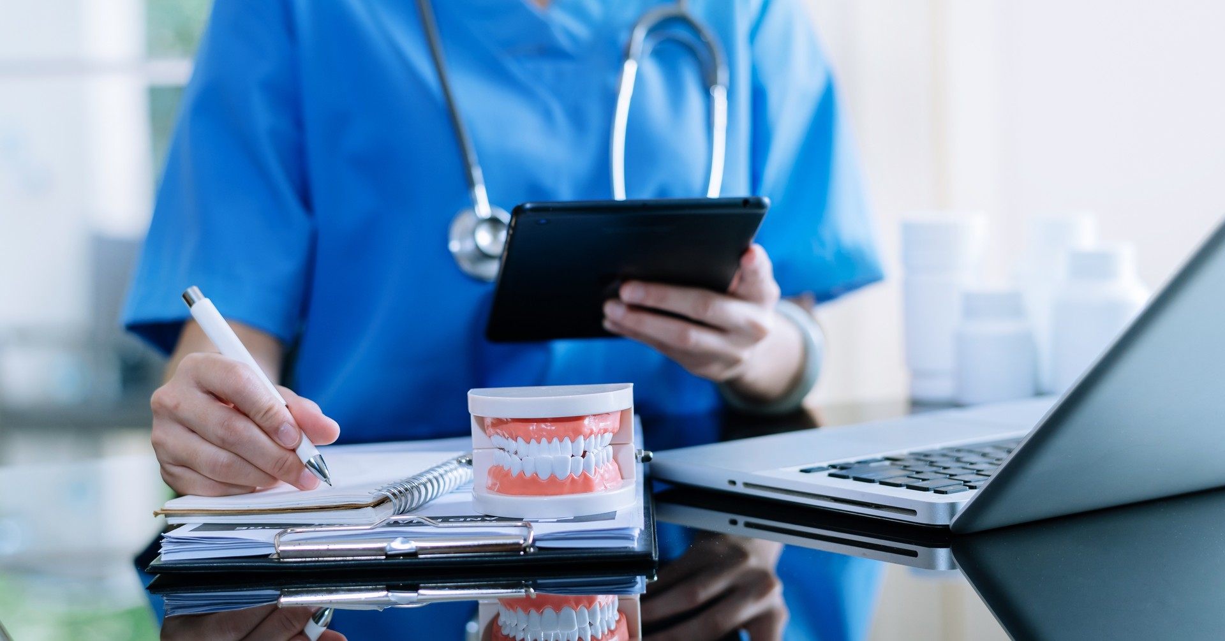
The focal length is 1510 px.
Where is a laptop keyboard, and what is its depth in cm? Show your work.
Pixel: (928, 469)
Endpoints: (800, 471), (1016, 446)
Apparent size = sqrt((1016 - 800)^2 + (471 - 446)^2) = 217 px
Actual size: about 11.6 cm
Distance = focal length * actual size / apparent size = 1510 * 11.6 / 217 = 80.7 cm
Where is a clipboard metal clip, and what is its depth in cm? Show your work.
Pixel: (402, 541)
Endpoints: (275, 546), (534, 536)
Apparent size = sqrt((534 - 275)^2 + (546 - 536)^2) = 259 px
Actual size: about 11.5 cm
Distance = focal length * actual size / apparent size = 1510 * 11.5 / 259 = 67.0 cm
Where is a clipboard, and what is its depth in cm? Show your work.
Pixel: (431, 557)
Endpoints: (148, 564), (656, 549)
Apparent size = sqrt((656 - 148)^2 + (564 - 549)^2) = 508 px
Actual size: about 22.5 cm
Distance = focal length * actual size / apparent size = 1510 * 22.5 / 508 = 66.9 cm
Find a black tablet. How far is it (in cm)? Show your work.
Pixel: (610, 255)
Endpoints: (495, 292), (765, 213)
Apparent size = sqrt((765 - 495)^2 + (292 - 213)^2) = 281 px
Actual size: about 17.2 cm
Distance = focal length * actual size / apparent size = 1510 * 17.2 / 281 = 92.4 cm
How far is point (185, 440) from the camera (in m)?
0.784
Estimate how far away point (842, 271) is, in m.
1.246
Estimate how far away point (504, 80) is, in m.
1.175
